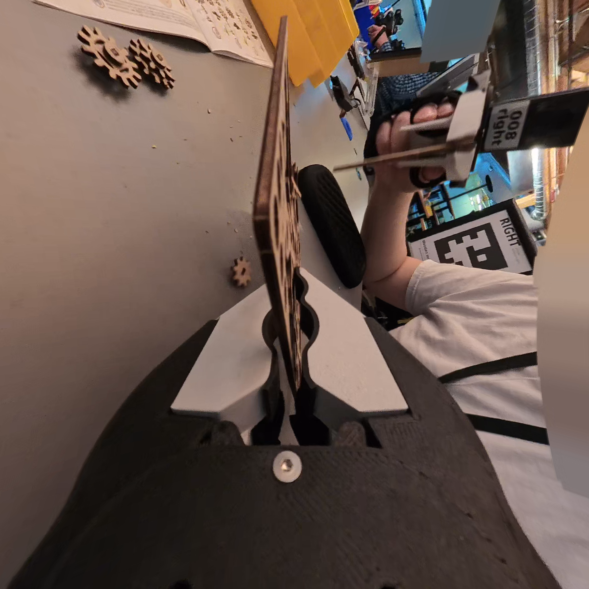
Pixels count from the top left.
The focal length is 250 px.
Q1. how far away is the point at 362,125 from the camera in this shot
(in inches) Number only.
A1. 41.9

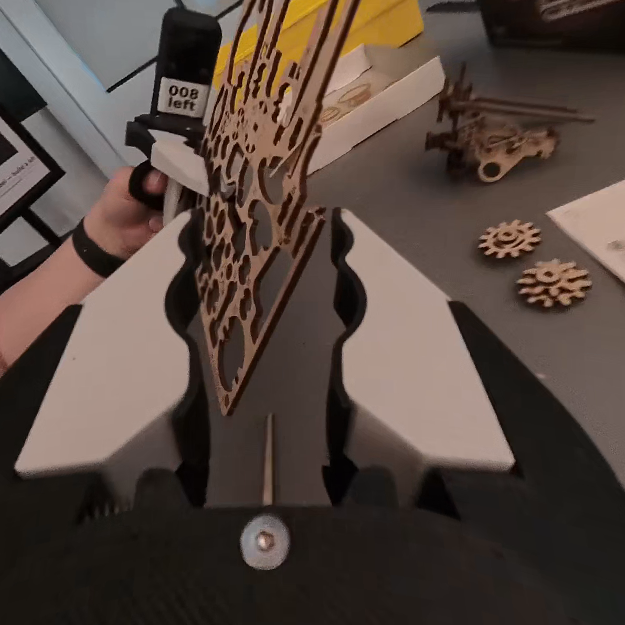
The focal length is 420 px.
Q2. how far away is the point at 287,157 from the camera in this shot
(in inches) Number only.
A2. 5.7

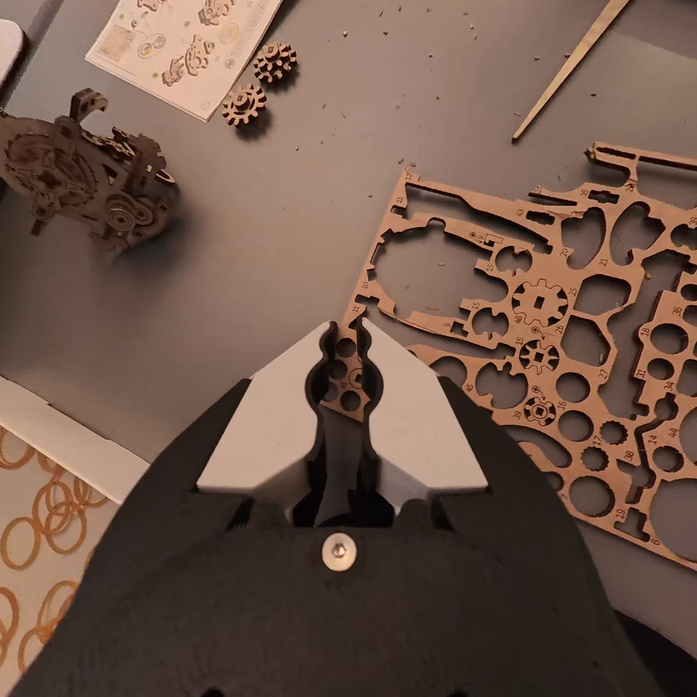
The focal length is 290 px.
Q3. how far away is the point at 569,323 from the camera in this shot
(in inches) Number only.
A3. 5.3

